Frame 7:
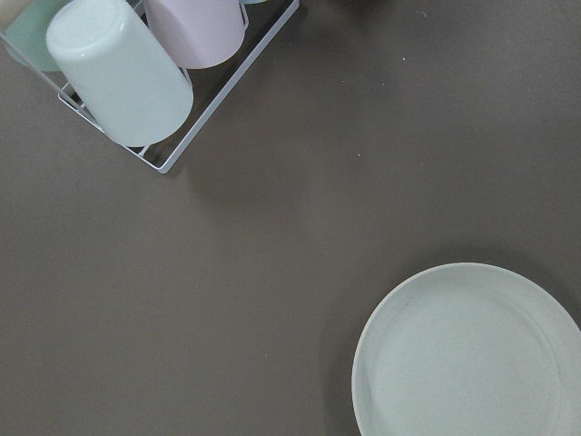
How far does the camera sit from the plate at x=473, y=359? Roughly 36.2 cm from the viewpoint.
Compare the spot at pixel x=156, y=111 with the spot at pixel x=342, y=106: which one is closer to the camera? It's the spot at pixel x=156, y=111.
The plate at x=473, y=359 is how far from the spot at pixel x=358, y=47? Roughly 31.1 cm in a straight line.
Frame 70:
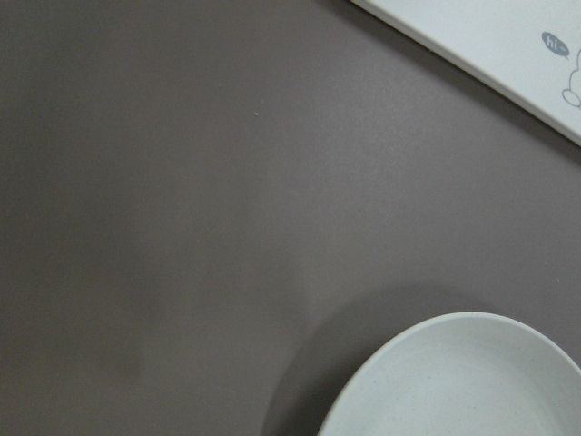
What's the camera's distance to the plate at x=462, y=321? Its depth is about 21.9 cm.
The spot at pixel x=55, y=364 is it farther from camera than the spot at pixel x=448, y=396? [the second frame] No.
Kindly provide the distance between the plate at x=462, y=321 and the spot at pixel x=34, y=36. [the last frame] My estimate is 25.8 cm.
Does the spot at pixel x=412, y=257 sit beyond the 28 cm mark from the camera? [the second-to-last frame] Yes.
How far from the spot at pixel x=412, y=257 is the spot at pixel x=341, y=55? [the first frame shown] About 21.0 cm.
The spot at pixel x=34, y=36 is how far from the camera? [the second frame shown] The spot at pixel x=34, y=36 sits about 20.6 cm away.
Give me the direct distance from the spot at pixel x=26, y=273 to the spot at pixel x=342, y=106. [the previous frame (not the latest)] Looks like 33.5 cm.
